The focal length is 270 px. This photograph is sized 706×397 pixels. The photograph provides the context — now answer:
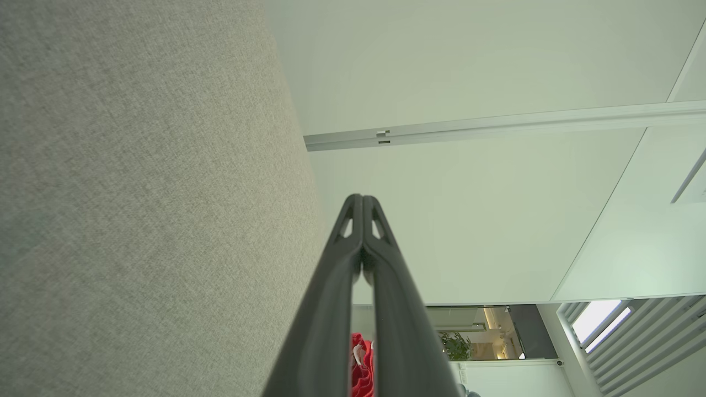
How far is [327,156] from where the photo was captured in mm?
803

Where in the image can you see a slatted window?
[601, 325]

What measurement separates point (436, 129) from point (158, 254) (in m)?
0.696

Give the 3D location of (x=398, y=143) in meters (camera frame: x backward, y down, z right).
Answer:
(-0.759, -0.133, 0.131)

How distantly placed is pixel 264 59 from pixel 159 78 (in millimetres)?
140

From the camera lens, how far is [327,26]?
0.582 meters

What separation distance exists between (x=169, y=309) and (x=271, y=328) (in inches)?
4.86

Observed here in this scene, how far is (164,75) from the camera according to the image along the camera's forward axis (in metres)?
0.146

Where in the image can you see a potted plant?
(455, 344)

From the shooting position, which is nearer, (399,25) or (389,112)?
(399,25)

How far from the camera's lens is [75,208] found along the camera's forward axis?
0.344 ft

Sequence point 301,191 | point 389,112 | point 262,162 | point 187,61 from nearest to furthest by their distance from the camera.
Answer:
point 187,61 < point 262,162 < point 301,191 < point 389,112

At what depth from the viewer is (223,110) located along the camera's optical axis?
0.195m

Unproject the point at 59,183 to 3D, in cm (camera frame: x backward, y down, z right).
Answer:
(-10.0, -0.3, -11.5)

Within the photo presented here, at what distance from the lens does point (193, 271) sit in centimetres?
16.4

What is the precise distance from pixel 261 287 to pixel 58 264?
15.2 centimetres

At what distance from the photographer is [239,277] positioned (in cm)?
20.7

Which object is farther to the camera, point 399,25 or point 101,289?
point 399,25

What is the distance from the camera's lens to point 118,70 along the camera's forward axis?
0.121 meters
